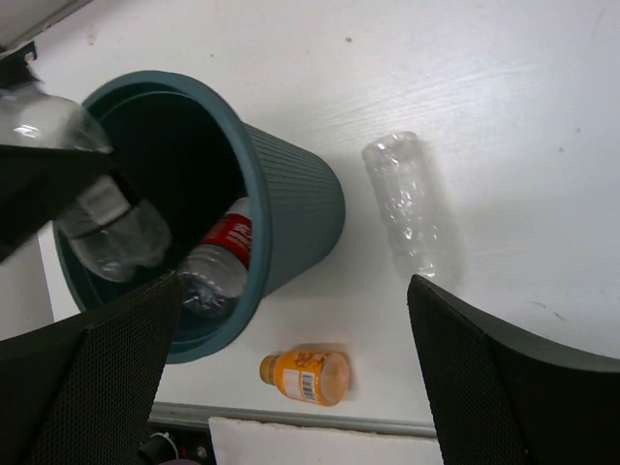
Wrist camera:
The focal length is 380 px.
> Do you know how wide the bottle near (308, 375) is?
~62 millimetres
> Figure out the length of the bottle near (308, 375).
~122 millimetres
> At what distance from the camera does the bottle near (308, 375) appear?
~452 millimetres
